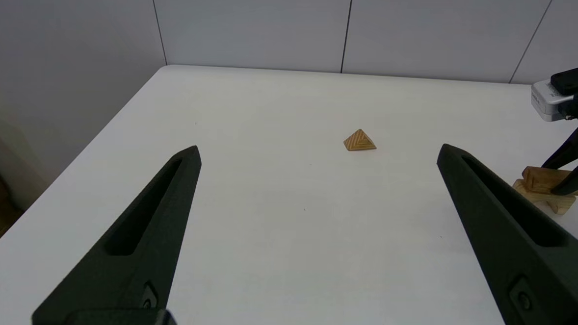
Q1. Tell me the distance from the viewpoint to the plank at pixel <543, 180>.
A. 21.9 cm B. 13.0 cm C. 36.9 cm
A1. C

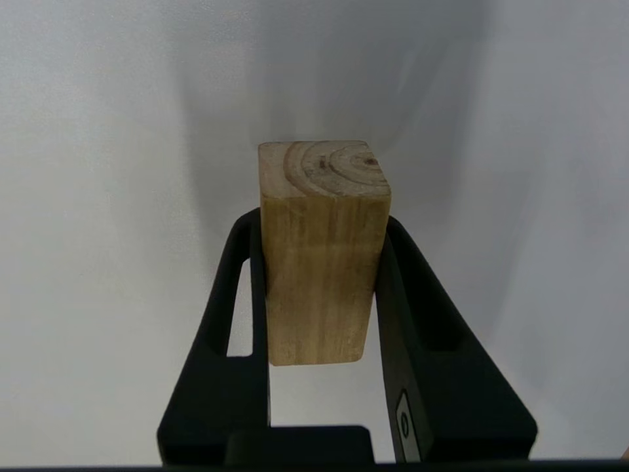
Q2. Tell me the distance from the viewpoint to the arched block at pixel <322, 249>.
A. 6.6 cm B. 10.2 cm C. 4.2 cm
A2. B

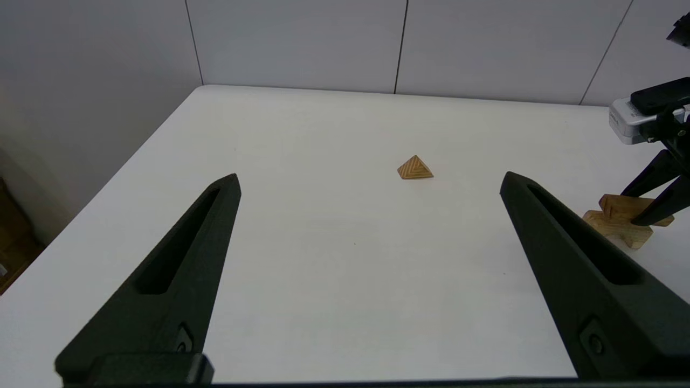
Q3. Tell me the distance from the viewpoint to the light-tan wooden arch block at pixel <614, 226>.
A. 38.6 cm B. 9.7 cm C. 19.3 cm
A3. A

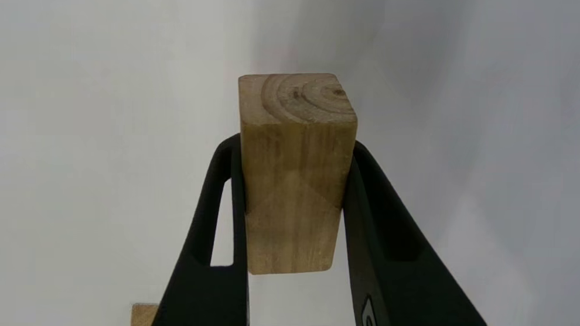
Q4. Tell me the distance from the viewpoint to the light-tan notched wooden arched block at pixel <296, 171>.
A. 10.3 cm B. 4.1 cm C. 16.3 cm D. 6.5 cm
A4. A

